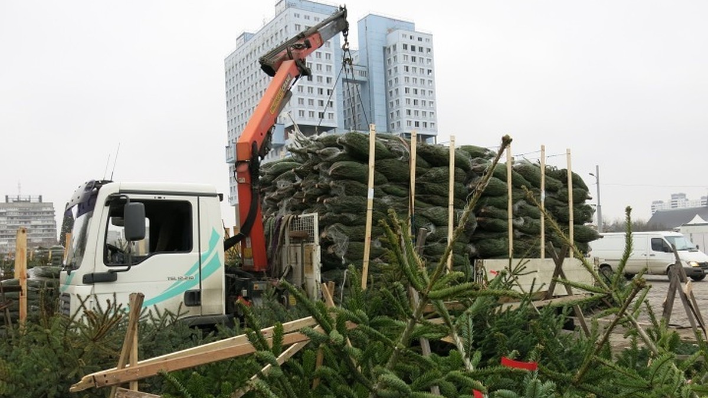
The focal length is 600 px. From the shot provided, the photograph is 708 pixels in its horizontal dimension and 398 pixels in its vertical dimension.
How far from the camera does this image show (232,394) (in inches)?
105

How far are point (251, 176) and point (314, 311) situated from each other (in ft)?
18.5

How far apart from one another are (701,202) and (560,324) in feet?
229

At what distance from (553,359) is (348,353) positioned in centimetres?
97

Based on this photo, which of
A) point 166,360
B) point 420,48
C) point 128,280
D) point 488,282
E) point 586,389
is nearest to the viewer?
point 586,389

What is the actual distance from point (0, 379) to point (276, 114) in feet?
17.5

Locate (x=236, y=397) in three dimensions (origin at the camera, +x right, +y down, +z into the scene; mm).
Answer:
(-521, 878, 2650)

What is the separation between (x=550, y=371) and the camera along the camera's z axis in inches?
82.7

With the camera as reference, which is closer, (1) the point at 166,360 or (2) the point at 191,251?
(1) the point at 166,360

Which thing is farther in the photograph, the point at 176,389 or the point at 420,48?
the point at 420,48

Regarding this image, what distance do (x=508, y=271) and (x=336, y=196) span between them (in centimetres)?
289

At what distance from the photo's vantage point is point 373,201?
751 cm

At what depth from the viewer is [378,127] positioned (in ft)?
104

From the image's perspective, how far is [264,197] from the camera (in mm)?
9500

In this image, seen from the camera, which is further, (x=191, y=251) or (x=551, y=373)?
(x=191, y=251)

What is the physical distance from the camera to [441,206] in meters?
8.05

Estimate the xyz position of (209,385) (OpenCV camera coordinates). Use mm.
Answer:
(-735, 950, 3051)

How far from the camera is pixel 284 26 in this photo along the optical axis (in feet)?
173

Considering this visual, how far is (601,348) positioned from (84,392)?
2.87m

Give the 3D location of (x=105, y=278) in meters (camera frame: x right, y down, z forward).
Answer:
(-2.36, 0.75, 5.67)

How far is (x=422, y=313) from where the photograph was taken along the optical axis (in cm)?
180

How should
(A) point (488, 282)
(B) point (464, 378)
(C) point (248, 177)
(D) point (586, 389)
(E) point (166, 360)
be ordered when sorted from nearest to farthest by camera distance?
(B) point (464, 378), (D) point (586, 389), (E) point (166, 360), (A) point (488, 282), (C) point (248, 177)

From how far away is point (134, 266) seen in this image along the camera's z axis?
5.81 m
